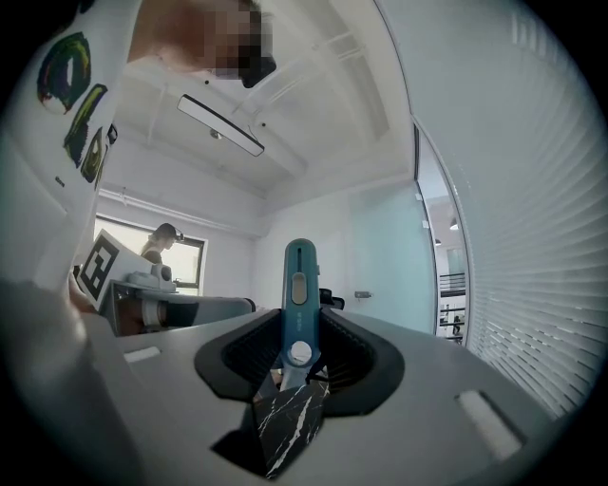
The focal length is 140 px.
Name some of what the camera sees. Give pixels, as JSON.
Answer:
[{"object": "knife", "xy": [298, 290]}]

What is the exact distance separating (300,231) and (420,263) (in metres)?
1.759

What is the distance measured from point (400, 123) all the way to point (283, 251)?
2.473 meters

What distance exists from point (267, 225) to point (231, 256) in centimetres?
100.6

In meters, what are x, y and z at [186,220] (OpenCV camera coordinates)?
(-2.150, -0.359, 2.173)

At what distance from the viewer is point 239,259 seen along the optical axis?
289.9 centimetres

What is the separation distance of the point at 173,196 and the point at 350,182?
2941 millimetres

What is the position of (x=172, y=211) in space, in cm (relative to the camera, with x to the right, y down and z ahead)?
(-189.0, -41.8, 160.0)

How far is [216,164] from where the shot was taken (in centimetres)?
245.0

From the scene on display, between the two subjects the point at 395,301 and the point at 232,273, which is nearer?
the point at 395,301

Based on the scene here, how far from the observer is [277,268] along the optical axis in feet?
8.288

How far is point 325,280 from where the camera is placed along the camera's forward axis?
192.7cm

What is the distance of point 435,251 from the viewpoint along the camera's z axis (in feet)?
3.985

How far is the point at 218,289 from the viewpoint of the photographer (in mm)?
2492

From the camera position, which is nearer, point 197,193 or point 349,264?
point 349,264

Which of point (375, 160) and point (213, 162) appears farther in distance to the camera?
point (213, 162)

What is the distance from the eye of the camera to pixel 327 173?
2.334m

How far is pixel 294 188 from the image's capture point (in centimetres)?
272.5
